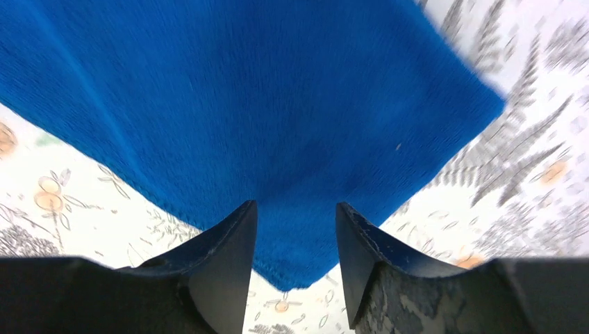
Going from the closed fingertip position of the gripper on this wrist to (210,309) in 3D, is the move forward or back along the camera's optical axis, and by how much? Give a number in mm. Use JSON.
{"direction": "back", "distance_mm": 78}

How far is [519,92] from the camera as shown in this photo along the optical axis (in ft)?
0.526

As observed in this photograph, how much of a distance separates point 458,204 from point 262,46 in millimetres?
149

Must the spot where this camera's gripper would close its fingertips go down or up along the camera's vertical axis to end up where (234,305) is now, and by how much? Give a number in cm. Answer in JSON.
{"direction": "down", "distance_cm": 2.7}

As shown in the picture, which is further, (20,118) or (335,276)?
(335,276)

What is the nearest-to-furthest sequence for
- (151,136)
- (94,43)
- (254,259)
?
(94,43)
(151,136)
(254,259)

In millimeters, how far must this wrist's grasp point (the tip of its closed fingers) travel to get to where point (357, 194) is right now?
41

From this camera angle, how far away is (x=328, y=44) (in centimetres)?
13.7

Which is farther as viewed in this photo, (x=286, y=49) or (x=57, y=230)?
(x=57, y=230)

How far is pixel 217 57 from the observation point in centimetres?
13.4

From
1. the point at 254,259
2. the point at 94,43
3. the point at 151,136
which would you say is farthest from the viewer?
the point at 254,259

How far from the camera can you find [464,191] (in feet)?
0.600

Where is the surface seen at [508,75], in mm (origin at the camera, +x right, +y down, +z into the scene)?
(110, -50, 156)

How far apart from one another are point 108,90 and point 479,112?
0.605ft

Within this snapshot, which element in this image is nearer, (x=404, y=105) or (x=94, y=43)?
(x=94, y=43)

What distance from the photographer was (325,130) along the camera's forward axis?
154 mm

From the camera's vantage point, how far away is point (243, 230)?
11.1 cm

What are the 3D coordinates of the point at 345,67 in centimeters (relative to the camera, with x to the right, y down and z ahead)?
(2.3, -4.9, 14.3)

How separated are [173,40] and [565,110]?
0.686ft

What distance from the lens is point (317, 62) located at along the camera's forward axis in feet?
0.460

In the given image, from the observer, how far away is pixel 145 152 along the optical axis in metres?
0.149

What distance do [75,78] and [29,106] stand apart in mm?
25

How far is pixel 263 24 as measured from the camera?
5.11 inches

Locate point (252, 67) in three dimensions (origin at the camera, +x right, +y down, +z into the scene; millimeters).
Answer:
(-21, -47, 138)

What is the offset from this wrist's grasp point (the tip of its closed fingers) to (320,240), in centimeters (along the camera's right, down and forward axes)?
(1.5, 2.4, 3.1)

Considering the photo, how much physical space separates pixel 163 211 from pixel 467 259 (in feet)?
0.656

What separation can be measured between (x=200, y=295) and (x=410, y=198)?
5.69 inches
